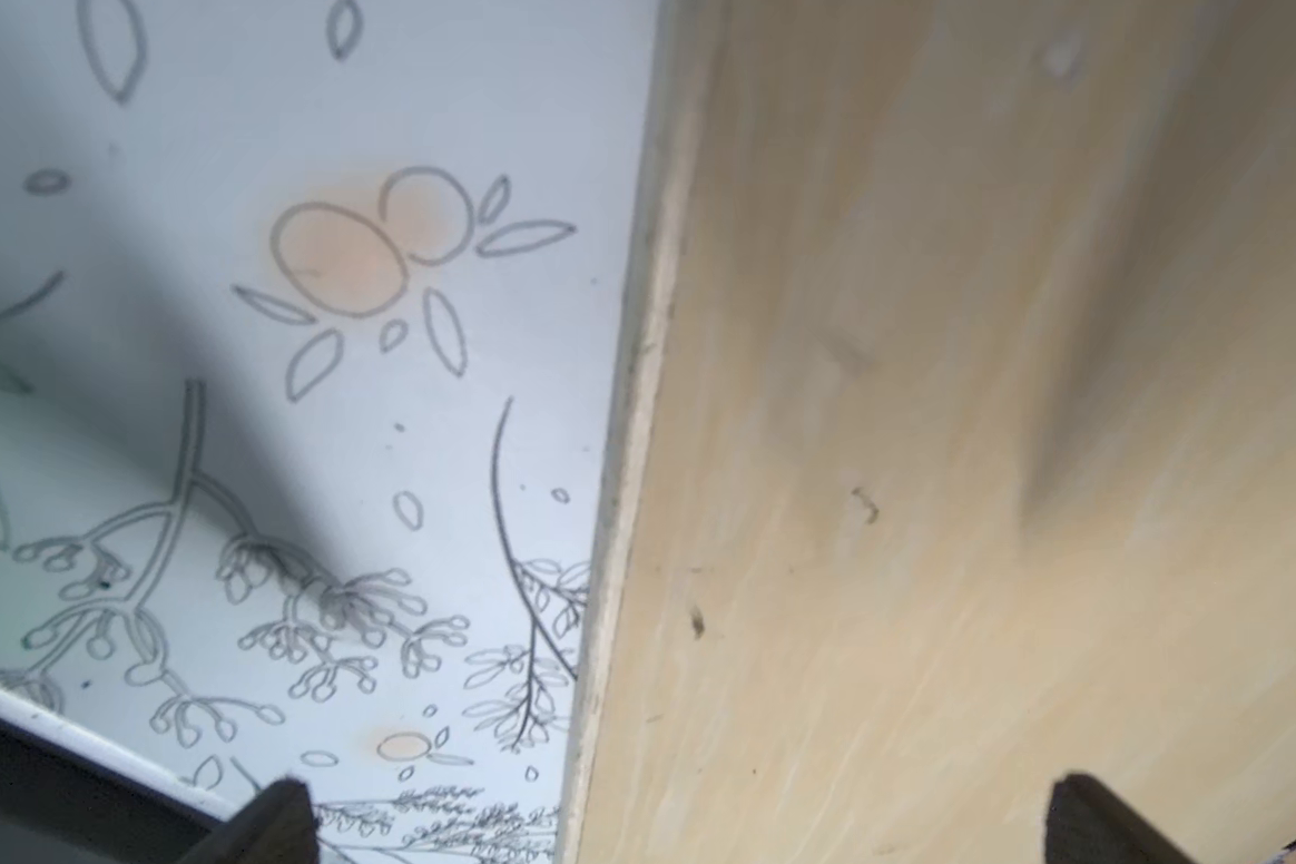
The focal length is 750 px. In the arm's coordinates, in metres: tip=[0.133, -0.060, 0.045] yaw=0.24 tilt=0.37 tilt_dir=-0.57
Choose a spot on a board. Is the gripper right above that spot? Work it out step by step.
Board: pixel (1177, 357)
Going straight down, the gripper lands at: (628, 618)
Error right in the image ~ 0.079 m
Error up in the image ~ 0.033 m
Image right, in the arm's axes = (cos(yaw), sin(yaw)) = (cos(0.24), sin(0.24)) = (0.971, 0.238)
Image up, in the arm's axes = (-sin(yaw), cos(yaw)) = (-0.238, 0.971)
Move = error right * image right + error up * image up = 0.079 * (0.971, 0.238) + 0.033 * (-0.238, 0.971) = (0.069, 0.051) m
Target = tip + move = (0.133, -0.060) + (0.069, 0.051) = (0.202, -0.009) m
Length of the move = sqrt(0.069**2 + 0.051**2) = 0.086 m
Lined up (within 0.02 m)? 0.086 >= 0.02, so no
